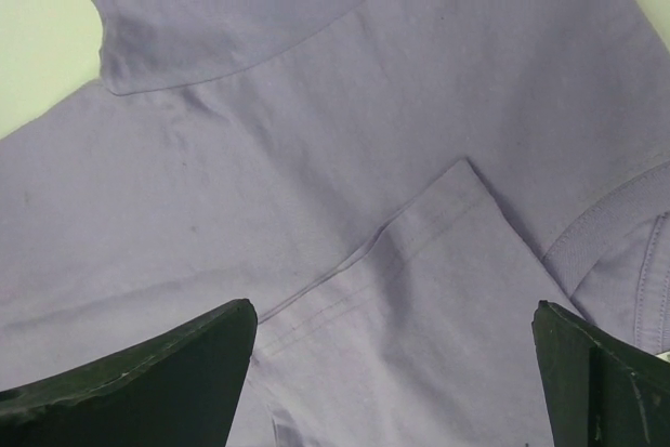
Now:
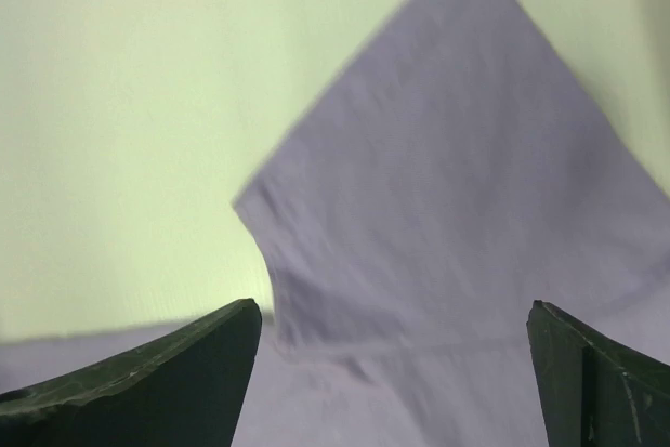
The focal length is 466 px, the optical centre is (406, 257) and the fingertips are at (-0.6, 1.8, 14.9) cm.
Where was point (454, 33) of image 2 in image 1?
out of view
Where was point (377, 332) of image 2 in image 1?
[208, 53]
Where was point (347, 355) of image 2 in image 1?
[182, 86]
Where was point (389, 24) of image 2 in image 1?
out of view
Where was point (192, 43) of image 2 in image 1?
out of view
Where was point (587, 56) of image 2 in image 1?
out of view
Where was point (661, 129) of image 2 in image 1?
out of view
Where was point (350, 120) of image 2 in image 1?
out of view
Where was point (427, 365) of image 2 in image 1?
[261, 76]
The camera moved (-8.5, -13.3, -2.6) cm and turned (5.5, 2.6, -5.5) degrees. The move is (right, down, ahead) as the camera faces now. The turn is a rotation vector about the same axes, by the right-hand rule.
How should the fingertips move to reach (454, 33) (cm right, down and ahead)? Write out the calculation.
In image 1: out of view, so can't triangulate
Estimated depth: about 22.5 cm
Right of the camera = (x - centre x) * depth / focal length = (454 - 406) * 22.5 / 466 = 2.3 cm
Down from the camera = (y - centre y) * depth / focal length = (33 - 257) * 22.5 / 466 = -10.8 cm
Offset = (right, down, depth) - fingertips = (2.3, -10.8, 22.5) - (-0.6, 1.8, 14.9) = (2.9, -12.6, 7.6) cm
Between the fingers? no
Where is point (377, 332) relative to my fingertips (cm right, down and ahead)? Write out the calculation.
In image 1: (208, 53)
Lens distortion: small
With the camera's turn undone = (208, 53) rotated by (-5.5, -2.6, 5.5) degrees = (209, 83)
Shift in y = 83 - 332 = -249 px
Pixels from centre = 83 - 257 = -174 px
Depth = (focal length * move down - pixels from centre * move ahead) / shift = (466 * (-13.3) - (-174) * (-2.6)) / (-249) = (-6197.8 - 452.4) / (-249) = -6650.2 / (-249) = 26.7 cm
Right of the camera = (x - centre x) * depth / focal length = (377 - 406) * 26.7 / 466 = -1.7 cm
Down from the camera = (y - centre y) * depth / focal length = (332 - 257) * 26.7 / 466 = 4.3 cm
Offset = (right, down, depth) - fingertips = (-1.7, 4.3, 26.7) - (-0.6, 1.8, 14.9) = (-1.1, 2.5, 11.8) cm
Between the fingers? no
